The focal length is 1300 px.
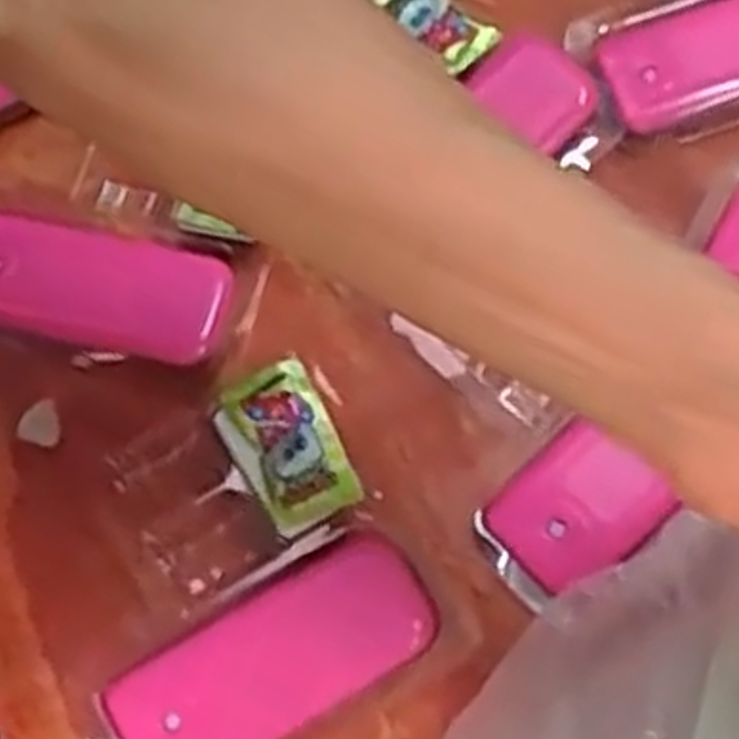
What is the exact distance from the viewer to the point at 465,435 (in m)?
0.46

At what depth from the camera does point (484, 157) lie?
300 mm

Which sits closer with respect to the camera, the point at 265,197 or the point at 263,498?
the point at 265,197

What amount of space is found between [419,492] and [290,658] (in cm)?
7.7

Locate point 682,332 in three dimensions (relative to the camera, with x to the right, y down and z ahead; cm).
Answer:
(7.1, -0.8, 29.5)

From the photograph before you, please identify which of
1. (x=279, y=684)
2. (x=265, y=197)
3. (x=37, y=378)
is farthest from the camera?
(x=37, y=378)

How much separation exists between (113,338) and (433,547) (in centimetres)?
13.6

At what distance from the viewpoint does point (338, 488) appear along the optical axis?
433 mm

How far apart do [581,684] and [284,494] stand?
0.379ft

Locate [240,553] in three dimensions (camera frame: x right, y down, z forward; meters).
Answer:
(-0.043, 0.062, 0.436)

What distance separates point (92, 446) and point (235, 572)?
7.2 cm

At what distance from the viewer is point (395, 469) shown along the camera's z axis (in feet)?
1.52

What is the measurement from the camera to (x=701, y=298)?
29.4 centimetres

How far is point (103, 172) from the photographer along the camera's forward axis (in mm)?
496

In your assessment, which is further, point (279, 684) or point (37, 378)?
point (37, 378)

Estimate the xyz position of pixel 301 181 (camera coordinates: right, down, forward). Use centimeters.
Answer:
(-1.6, -4.4, 30.8)

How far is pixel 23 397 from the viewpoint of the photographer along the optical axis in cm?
46.8

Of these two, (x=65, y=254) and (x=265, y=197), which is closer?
(x=265, y=197)

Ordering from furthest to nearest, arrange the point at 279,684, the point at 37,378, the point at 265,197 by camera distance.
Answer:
the point at 37,378 > the point at 279,684 > the point at 265,197

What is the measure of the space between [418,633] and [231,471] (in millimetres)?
84

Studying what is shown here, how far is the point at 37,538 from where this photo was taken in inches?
17.64

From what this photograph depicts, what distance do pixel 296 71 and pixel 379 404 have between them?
0.19 m

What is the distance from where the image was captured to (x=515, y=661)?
0.40 meters
